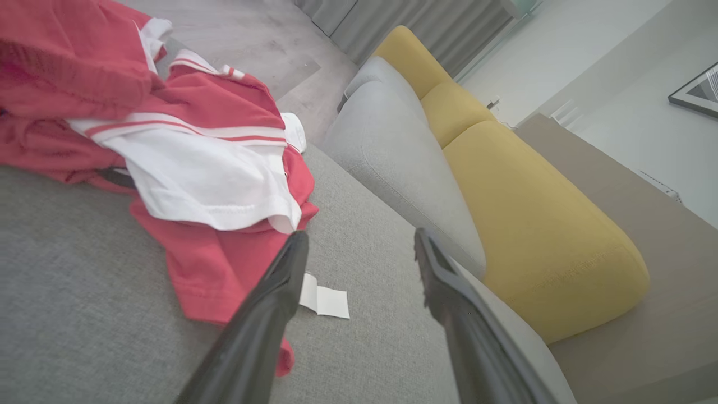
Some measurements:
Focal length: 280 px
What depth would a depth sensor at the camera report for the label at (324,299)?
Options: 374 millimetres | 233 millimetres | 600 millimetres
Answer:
233 millimetres
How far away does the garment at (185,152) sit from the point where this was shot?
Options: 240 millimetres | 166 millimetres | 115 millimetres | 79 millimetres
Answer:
166 millimetres
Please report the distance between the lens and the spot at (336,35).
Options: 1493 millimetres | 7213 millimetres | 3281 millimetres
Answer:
3281 millimetres
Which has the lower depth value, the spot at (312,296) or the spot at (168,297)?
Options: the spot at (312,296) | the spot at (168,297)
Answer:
the spot at (168,297)
